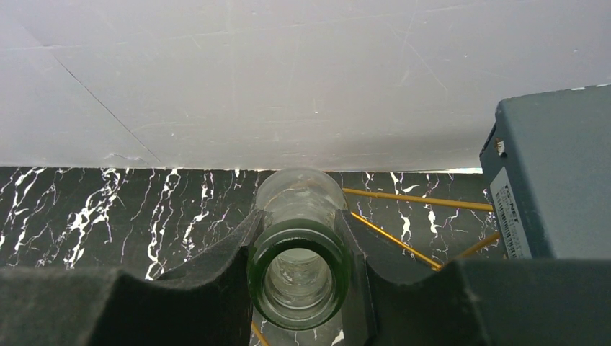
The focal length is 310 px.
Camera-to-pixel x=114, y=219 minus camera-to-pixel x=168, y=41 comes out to 0.188 metres.
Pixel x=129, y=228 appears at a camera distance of 0.457 metres.
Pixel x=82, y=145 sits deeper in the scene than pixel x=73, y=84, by 0.120 metres.
